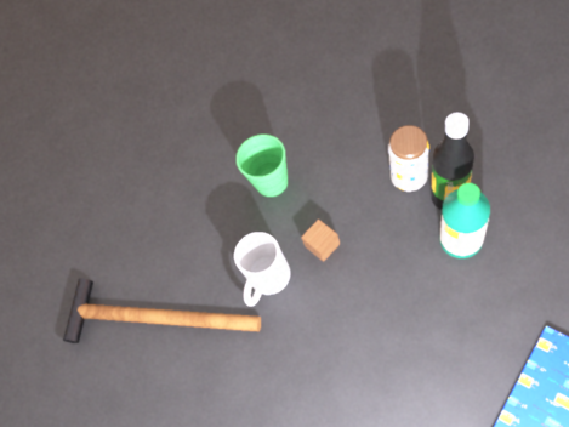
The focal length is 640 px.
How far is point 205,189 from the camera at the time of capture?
3.904 feet

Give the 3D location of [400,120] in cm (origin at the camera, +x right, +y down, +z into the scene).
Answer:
(21.1, -16.9, 117.5)

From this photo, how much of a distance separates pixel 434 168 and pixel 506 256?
7.62 inches

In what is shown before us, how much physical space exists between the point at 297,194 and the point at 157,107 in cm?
36.0

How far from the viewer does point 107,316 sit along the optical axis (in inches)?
43.10

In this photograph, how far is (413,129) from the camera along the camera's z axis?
102.5cm

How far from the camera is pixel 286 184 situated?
3.812ft

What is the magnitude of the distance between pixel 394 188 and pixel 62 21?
2.799 feet

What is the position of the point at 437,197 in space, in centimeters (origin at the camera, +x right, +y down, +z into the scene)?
(25.0, -2.7, 105.6)

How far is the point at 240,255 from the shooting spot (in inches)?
40.89

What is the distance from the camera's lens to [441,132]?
3.771 feet

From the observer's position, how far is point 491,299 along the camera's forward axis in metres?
1.011

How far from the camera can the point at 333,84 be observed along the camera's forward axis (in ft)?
4.053
